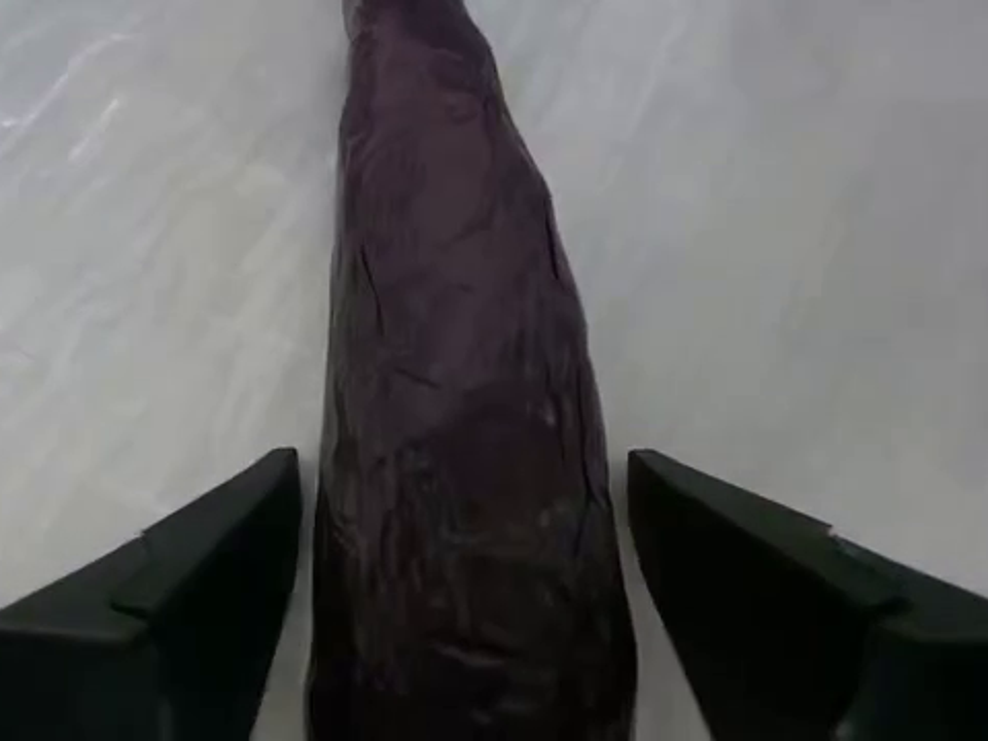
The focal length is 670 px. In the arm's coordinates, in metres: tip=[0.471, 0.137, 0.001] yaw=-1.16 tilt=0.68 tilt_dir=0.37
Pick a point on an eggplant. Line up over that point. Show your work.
Eggplant: at (449, 371)
Spot straight below the gripper: (464, 493)
Error right in the picture ≈ -0.005 m
Error up in the picture ≈ 0.009 m
Picture right, in the arm's axes = (cos(yaw), sin(yaw)) = (cos(-1.16), sin(-1.16)) = (0.399, -0.917)
Picture up, in the arm's axes = (-sin(yaw), cos(yaw)) = (0.917, 0.399)
Move = error right * picture right + error up * picture up = -0.005 * (0.399, -0.917) + 0.009 * (0.917, 0.399) = (0.006, 0.008) m
Target = tip + move = (0.471, 0.137) + (0.006, 0.008) = (0.477, 0.145) m
Distance to move = sqrt(0.006^2 + 0.008^2) = 0.010 m
Lined up to begin with (within 0.02 m)? 0.010 < 0.02, so yes
